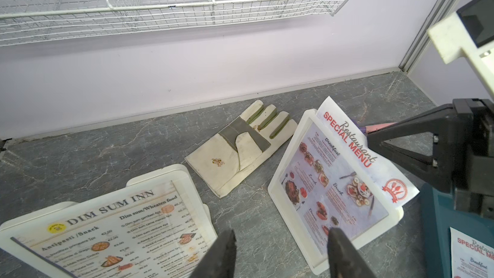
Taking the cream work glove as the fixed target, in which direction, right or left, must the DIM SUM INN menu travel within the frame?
right
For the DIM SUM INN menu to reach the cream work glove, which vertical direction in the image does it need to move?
up
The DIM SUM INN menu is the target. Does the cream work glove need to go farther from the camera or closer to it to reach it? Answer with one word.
closer
